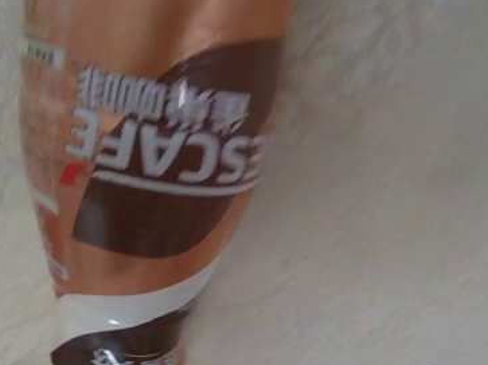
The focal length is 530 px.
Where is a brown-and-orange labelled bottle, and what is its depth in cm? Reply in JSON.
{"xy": [159, 8], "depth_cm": 9.0}
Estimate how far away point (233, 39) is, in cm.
9.5
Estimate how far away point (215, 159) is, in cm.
10.4
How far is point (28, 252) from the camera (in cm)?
17.6
